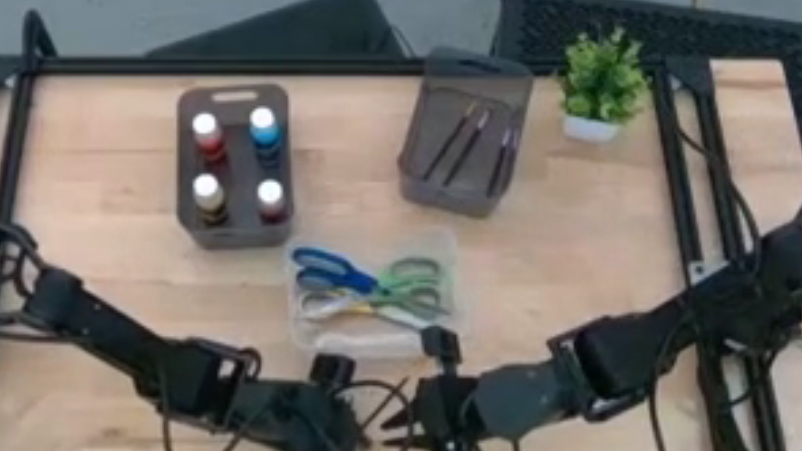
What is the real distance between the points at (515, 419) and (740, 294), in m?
0.207
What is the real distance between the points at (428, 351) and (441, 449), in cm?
9.1
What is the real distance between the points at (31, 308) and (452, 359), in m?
0.401
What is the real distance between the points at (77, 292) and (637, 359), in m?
0.479
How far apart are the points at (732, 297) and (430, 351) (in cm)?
27.5
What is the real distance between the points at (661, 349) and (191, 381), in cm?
42.5
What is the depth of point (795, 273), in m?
0.664
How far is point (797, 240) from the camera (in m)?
0.667
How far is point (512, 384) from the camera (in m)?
0.719
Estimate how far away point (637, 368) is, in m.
0.746
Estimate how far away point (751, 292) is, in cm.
68.8
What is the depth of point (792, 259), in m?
0.666
